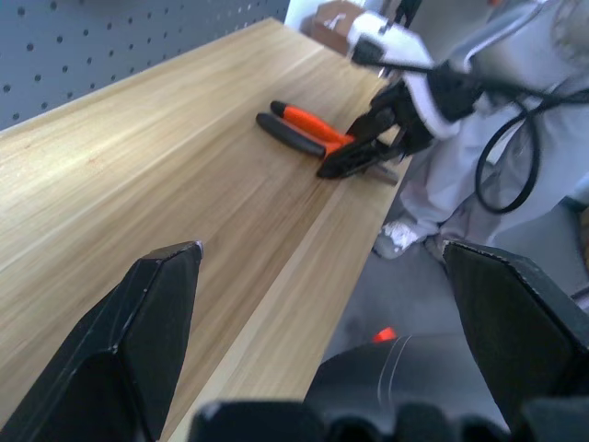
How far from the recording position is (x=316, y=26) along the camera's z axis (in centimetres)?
74.5

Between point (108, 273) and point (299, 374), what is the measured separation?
139 mm

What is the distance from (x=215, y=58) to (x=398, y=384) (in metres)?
0.41

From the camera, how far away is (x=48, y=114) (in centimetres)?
29.8

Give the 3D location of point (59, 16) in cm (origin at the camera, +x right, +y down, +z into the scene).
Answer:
(-17.2, -15.2, 26.2)

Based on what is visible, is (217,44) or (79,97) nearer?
(79,97)

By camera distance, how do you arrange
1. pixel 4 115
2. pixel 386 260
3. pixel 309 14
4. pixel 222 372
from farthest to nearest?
pixel 386 260 → pixel 309 14 → pixel 4 115 → pixel 222 372

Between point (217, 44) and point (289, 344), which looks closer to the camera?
point (289, 344)

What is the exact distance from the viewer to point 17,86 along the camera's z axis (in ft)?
0.86

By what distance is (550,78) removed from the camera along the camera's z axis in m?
0.25

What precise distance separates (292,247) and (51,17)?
243mm

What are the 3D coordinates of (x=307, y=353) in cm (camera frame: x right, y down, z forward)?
(0.9, 8.7, 24.2)

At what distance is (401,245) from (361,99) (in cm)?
69.6

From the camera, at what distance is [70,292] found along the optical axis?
0.718 feet

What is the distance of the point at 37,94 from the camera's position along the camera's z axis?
0.28m

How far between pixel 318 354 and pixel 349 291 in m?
0.06

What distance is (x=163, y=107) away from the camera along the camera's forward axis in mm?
353

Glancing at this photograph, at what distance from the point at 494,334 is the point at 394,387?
0.908ft

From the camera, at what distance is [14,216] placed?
237mm

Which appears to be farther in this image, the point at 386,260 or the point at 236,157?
the point at 386,260

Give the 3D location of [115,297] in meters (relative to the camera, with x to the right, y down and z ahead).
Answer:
(-0.034, 0.014, 0.069)

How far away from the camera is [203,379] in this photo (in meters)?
0.21

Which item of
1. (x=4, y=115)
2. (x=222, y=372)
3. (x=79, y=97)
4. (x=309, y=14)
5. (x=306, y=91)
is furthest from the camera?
(x=309, y=14)
